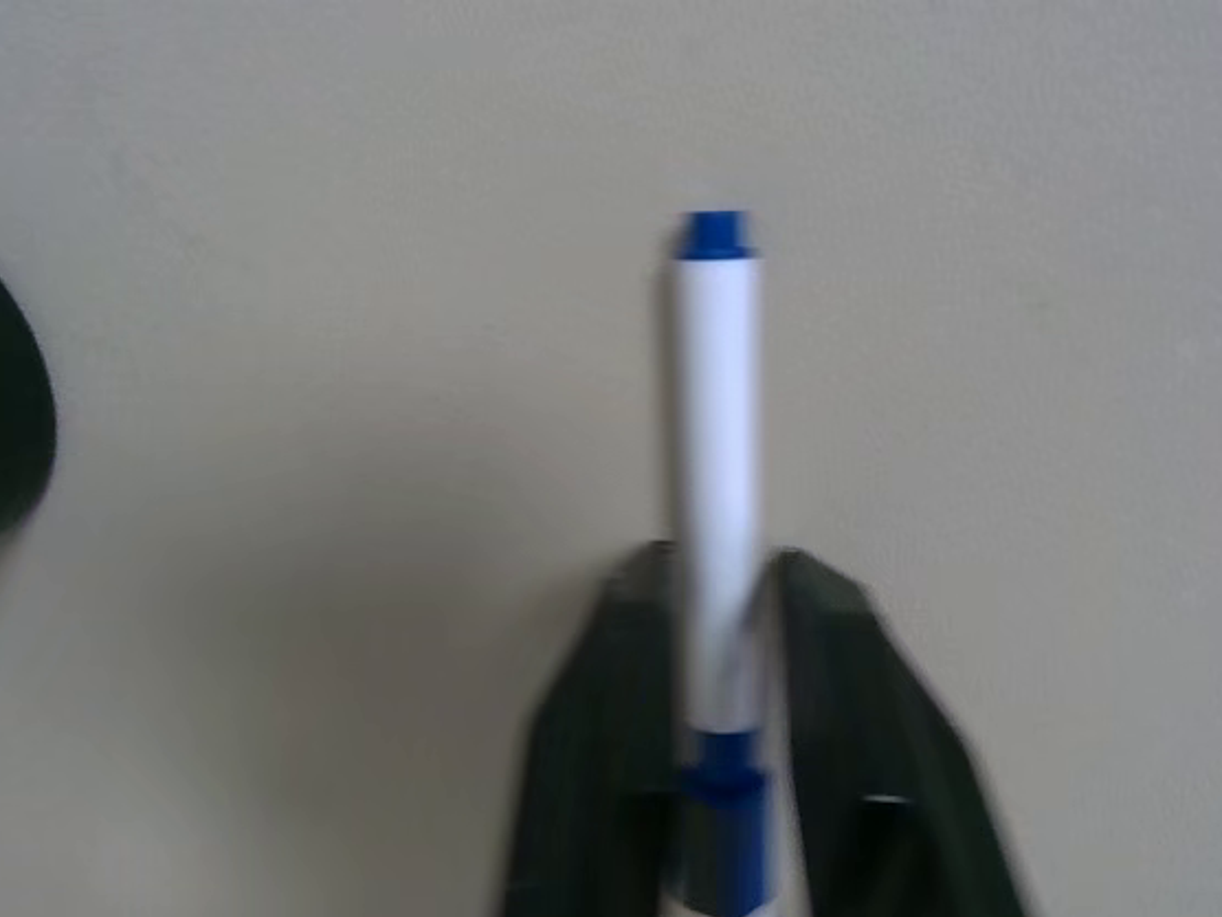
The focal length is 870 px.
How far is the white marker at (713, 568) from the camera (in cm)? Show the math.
True size ≈ 1.2 cm
Edge pixels: (677, 569), (760, 567)
Size in pixels = √((760 − 677)² + (569 − 567)²) = 83 px
Distance from the camera = focal length × true size ÷ size in pixels = 870 × 1.2 ÷ 83 = 12.6 cm
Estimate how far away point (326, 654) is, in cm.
15.0
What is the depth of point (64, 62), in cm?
12.1
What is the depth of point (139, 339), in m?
0.135
